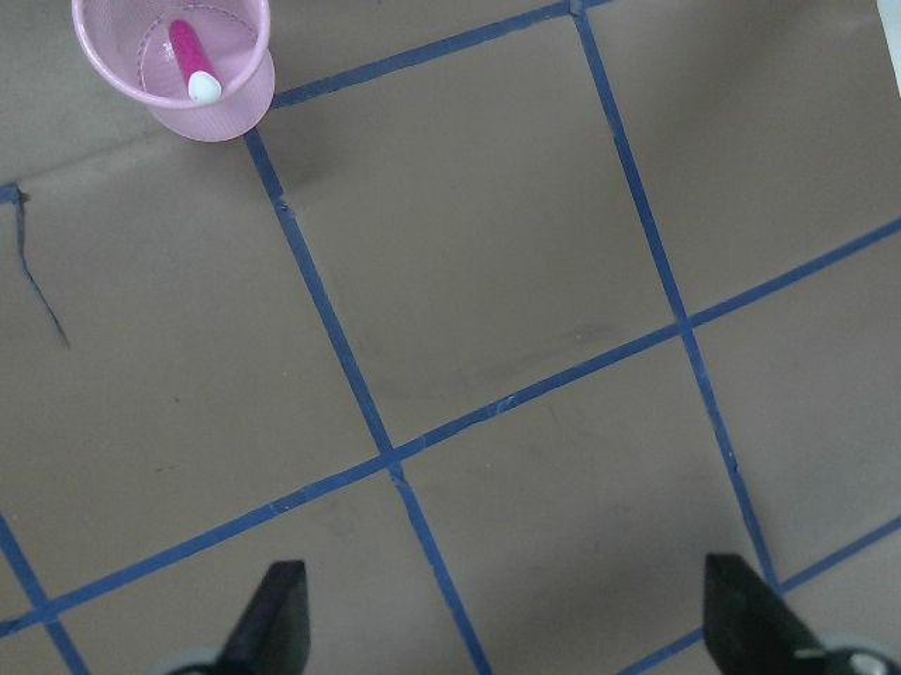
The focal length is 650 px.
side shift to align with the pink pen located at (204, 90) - left 12.8 cm
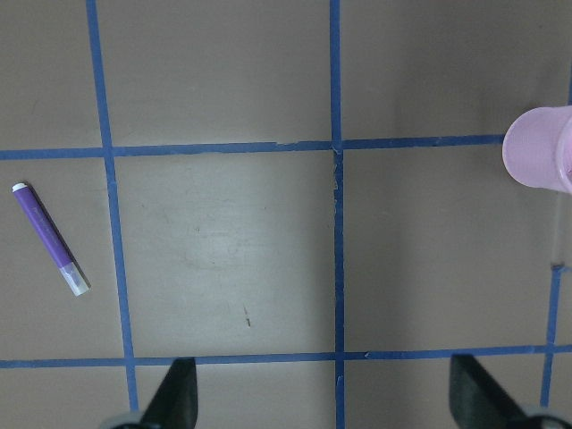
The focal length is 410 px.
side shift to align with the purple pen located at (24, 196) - left 29.1 cm
